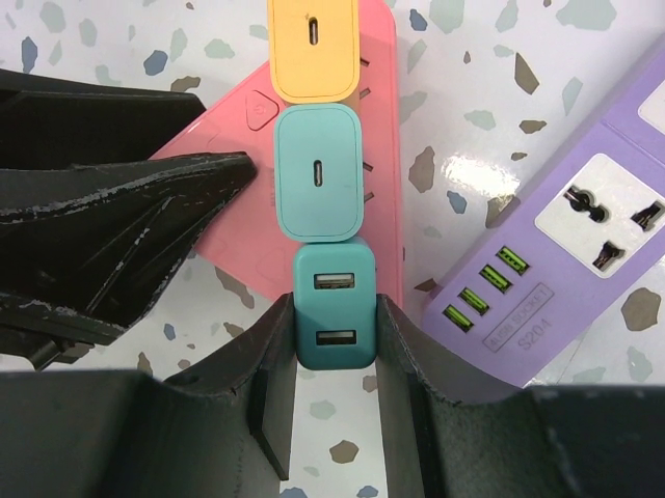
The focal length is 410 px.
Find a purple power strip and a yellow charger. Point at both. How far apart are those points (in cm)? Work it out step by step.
Purple power strip: at (596, 196), depth ~ 14.5 cm
Yellow charger: at (315, 33), depth ~ 12.2 cm
Difference across the image ~ 10.9 cm
Depth difference = 14.5 - 12.2 = 2.3 cm
Distance = sqrt(difference across the image**2 + depth difference**2) = sqrt(10.9**2 + 2.3**2) = 11.1 cm
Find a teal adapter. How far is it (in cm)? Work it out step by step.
Pixel: (319, 202)
Edges: (316, 105), (321, 242)
Apparent size = sqrt((321 - 316)**2 + (242 - 105)**2) = 137 px
Actual size ~ 4.1 cm
Depth = focal length * actual size / apparent size = 410 * 4.1 / 137 = 12.3 cm
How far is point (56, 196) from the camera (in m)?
0.105
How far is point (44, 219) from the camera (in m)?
0.104
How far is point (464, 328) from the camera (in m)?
0.163
